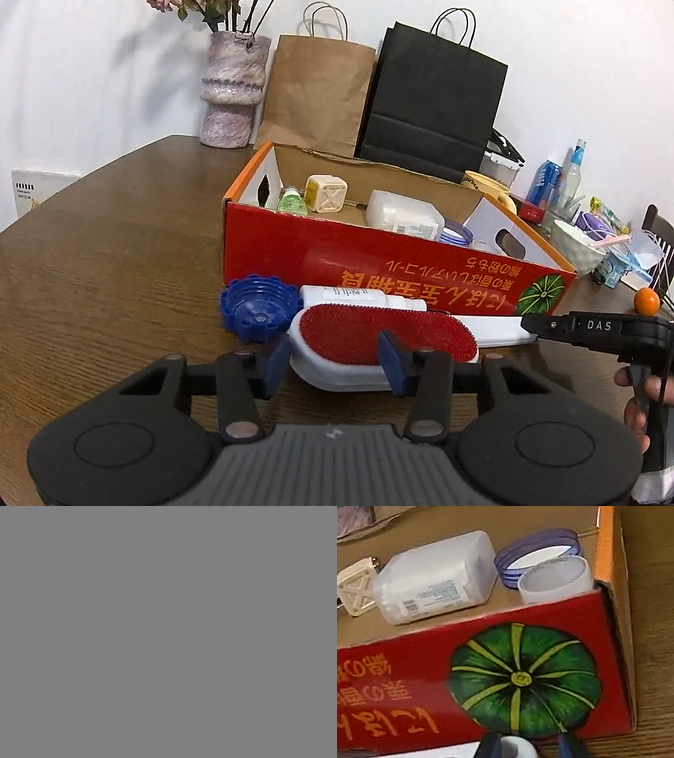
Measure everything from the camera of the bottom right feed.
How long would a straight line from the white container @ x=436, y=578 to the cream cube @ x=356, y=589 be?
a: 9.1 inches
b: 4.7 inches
b

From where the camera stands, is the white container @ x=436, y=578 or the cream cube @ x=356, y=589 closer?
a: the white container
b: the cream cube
a

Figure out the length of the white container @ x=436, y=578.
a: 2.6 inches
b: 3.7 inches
b

